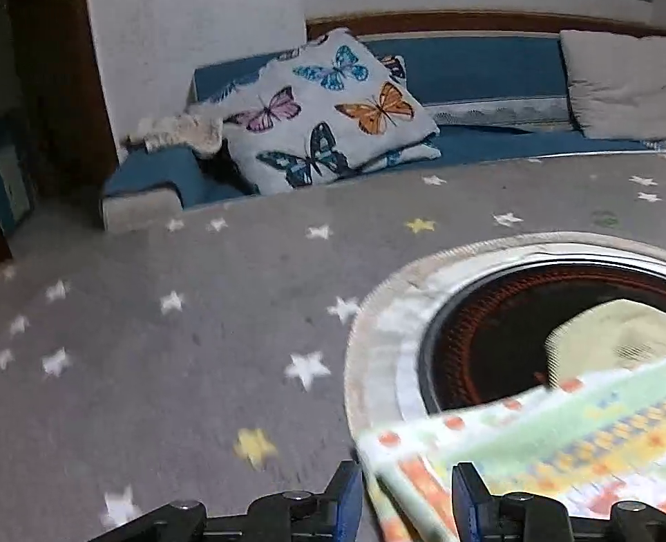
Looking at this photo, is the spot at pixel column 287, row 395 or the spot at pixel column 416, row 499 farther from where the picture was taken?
spot at pixel column 287, row 395
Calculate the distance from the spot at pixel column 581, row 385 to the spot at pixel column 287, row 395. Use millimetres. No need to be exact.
152
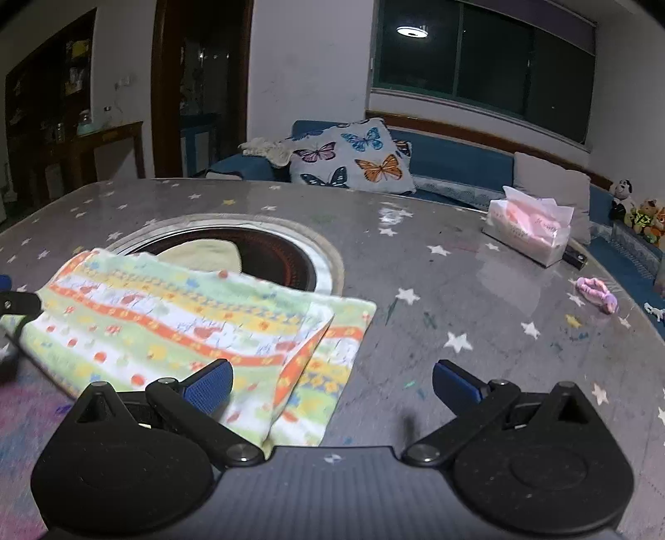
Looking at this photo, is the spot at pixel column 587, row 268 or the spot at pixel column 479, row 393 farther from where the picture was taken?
spot at pixel column 587, row 268
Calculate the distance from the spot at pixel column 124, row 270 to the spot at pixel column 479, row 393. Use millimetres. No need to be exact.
300
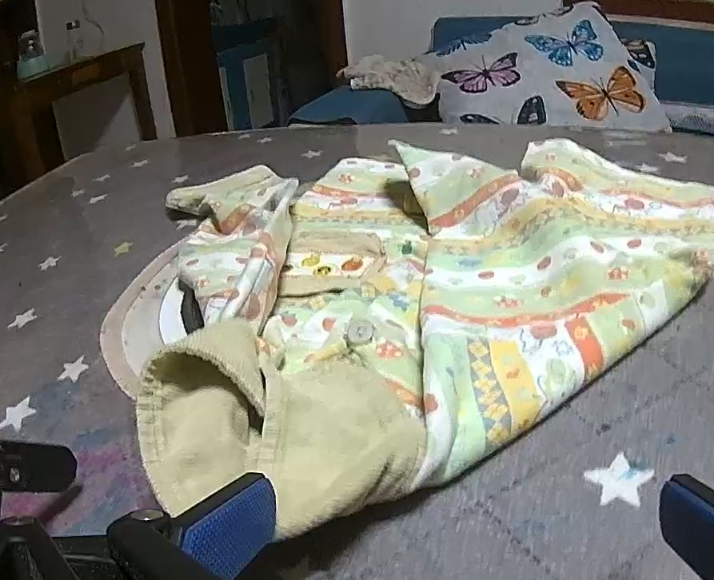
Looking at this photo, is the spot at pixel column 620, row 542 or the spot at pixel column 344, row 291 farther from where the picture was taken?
spot at pixel column 344, row 291
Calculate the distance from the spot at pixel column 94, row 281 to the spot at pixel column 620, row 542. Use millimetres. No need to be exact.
381
